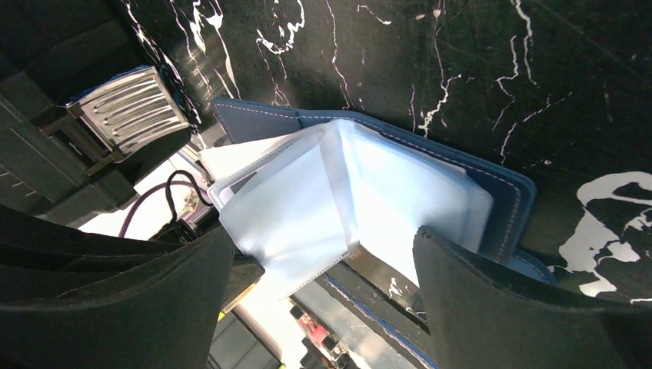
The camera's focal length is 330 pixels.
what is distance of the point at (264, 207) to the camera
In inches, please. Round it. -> Looks like 6 in.
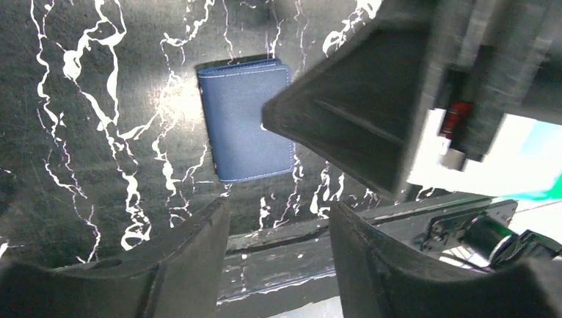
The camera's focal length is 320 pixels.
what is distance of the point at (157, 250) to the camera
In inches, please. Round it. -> Looks like 3 in.
